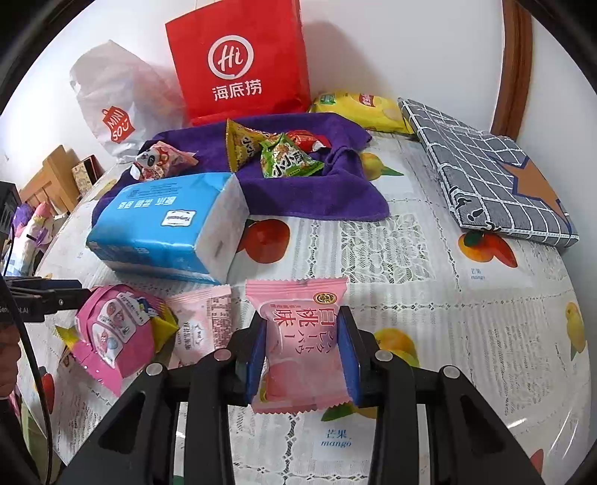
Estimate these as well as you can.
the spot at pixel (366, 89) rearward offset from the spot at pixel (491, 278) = 22cm
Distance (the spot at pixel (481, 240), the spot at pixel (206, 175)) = 27cm
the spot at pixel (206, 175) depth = 18cm
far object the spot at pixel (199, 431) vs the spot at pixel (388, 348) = the spot at pixel (388, 348)
